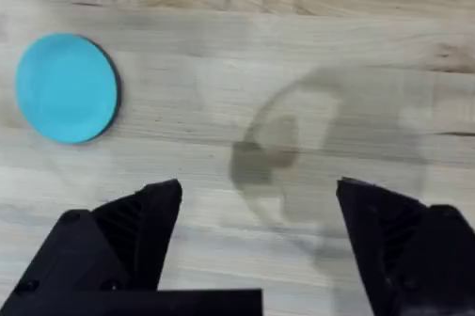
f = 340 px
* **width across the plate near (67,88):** 11.9 cm
